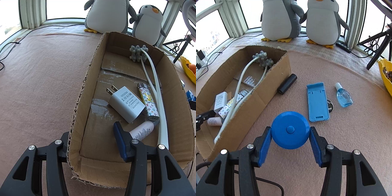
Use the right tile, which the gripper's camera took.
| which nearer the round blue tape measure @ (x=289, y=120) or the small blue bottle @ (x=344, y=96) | round blue tape measure |
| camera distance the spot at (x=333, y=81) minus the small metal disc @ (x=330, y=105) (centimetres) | 4 |
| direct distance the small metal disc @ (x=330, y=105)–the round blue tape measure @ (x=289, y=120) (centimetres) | 10 |
